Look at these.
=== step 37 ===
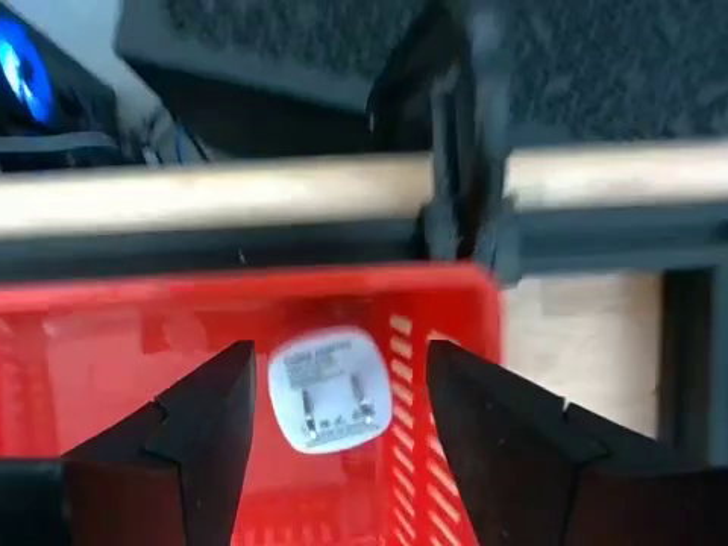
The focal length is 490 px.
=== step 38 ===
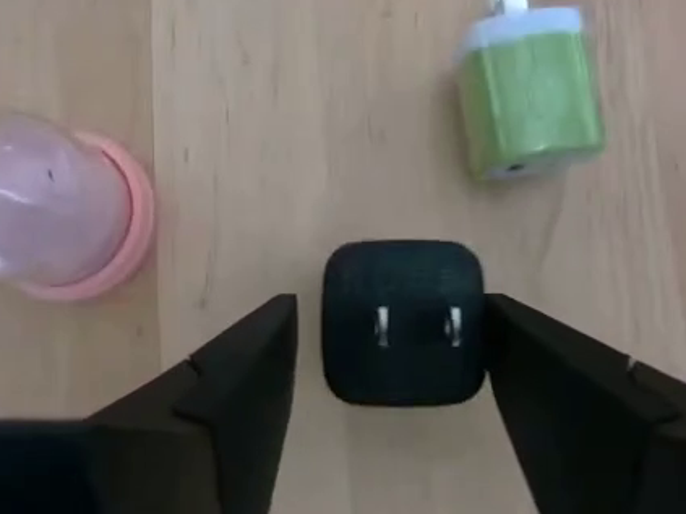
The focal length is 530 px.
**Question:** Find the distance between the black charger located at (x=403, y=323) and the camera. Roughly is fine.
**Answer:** ~10 centimetres

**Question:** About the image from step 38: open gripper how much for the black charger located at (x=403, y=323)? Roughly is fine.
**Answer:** ~3 centimetres

